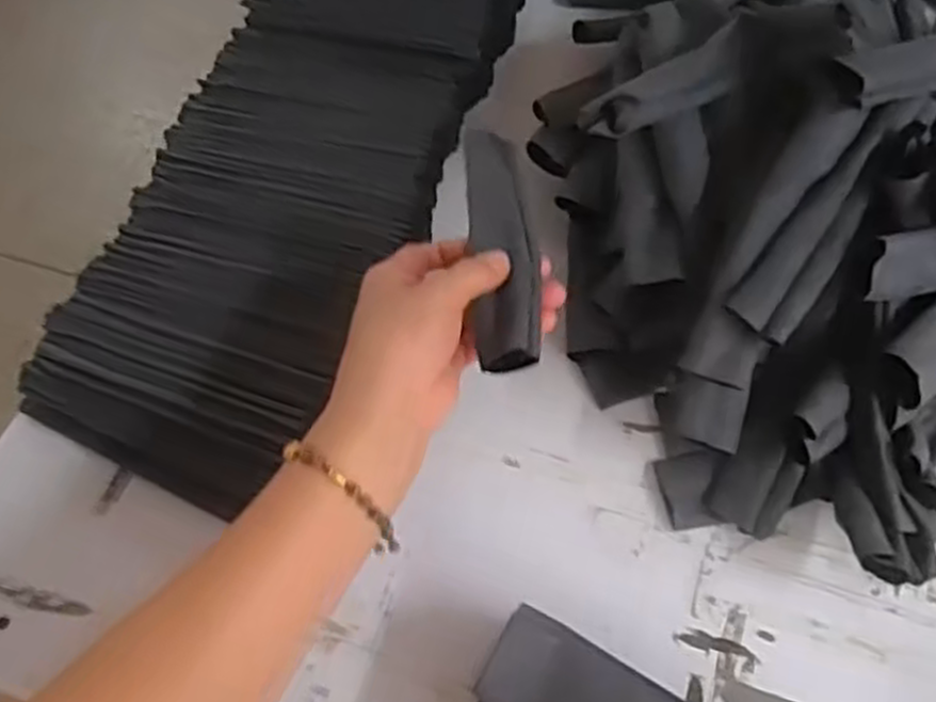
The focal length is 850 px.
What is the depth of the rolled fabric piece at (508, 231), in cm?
50.1
